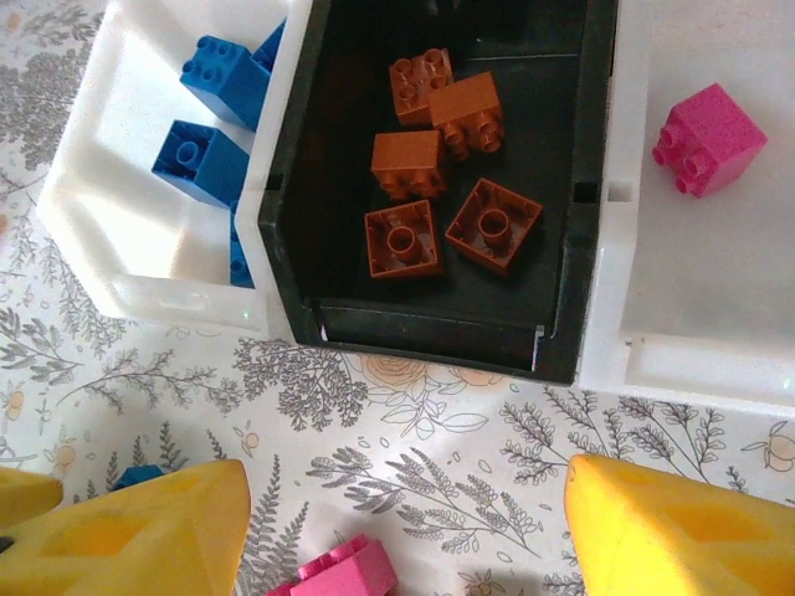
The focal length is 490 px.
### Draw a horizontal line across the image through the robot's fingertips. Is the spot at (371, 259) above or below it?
Above

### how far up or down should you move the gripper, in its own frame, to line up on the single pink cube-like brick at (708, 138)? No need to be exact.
Up: 5 cm

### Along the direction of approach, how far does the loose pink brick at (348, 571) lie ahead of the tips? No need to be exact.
6 cm

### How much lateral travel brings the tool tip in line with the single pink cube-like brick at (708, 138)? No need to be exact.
Right: 12 cm

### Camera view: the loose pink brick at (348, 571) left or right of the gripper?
Left

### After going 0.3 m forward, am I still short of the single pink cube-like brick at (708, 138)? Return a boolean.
False

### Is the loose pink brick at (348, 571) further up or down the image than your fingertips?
Down

